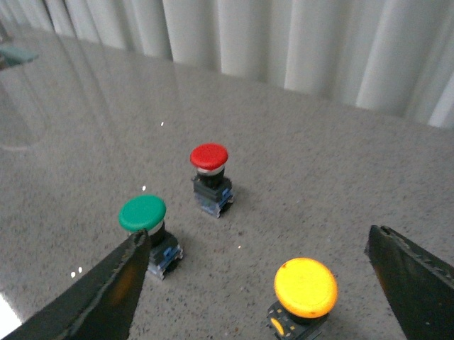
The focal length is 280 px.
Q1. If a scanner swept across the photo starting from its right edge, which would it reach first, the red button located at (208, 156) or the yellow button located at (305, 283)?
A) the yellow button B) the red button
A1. A) the yellow button

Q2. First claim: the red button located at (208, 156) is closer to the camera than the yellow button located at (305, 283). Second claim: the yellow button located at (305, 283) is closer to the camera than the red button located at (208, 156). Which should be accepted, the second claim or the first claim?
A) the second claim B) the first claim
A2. A) the second claim

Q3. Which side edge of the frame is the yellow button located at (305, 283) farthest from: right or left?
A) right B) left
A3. B) left

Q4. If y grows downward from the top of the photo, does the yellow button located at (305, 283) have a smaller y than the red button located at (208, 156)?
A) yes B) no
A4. B) no

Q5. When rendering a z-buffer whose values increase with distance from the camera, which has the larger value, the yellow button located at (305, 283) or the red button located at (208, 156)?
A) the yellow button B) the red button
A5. B) the red button

